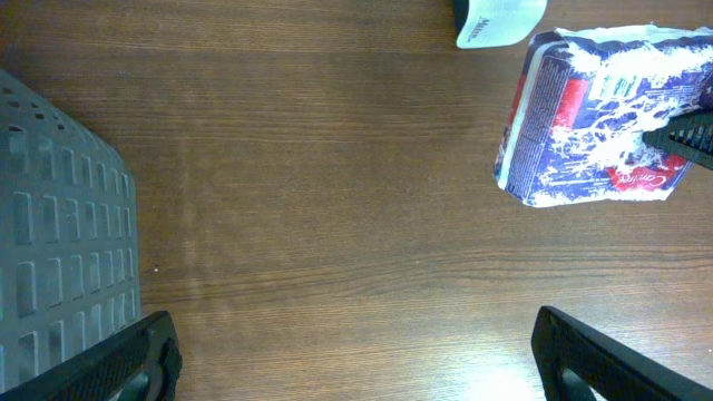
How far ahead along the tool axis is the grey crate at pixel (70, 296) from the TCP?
approximately 108 millimetres

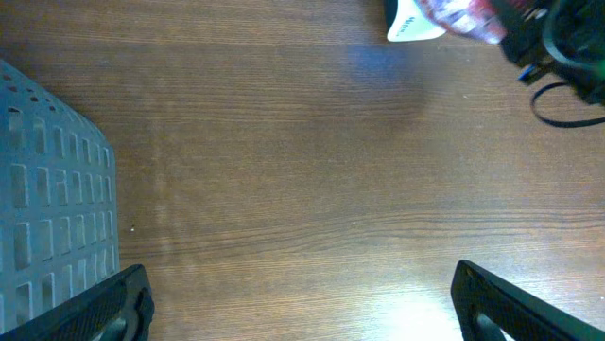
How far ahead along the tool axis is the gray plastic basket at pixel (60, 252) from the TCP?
approximately 108 millimetres

